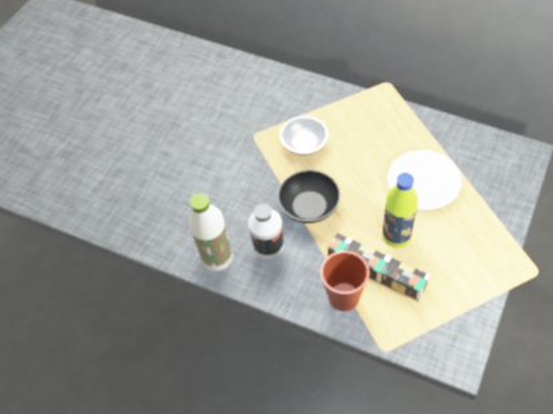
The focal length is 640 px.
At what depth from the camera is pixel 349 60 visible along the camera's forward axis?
1.595m

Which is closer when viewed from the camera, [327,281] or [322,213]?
[327,281]

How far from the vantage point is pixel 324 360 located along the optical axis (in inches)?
74.42

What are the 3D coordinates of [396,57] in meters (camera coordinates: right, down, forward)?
(0.285, -0.356, 1.517)

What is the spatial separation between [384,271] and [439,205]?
196 millimetres

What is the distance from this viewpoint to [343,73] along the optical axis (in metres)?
1.642

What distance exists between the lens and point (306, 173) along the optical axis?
124.0 cm

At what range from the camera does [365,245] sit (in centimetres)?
113.0

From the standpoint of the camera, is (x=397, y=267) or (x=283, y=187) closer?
(x=397, y=267)

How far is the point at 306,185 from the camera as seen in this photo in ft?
4.100

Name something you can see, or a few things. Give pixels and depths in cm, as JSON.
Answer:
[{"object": "bottle", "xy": [266, 232], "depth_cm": 110.8}, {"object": "bowl", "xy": [308, 196], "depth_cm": 124.4}, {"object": "plate", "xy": [429, 177], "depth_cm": 124.7}, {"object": "cup", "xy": [344, 278], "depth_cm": 111.9}]

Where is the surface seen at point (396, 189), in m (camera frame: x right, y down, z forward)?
(0.200, -0.029, 1.056)

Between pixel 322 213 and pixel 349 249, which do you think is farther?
pixel 322 213

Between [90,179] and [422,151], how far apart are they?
26.26 inches

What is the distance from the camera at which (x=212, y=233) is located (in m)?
1.072

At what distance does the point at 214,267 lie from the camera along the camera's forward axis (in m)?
1.163

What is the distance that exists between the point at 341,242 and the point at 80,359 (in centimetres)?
115.5

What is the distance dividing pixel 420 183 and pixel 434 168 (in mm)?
48
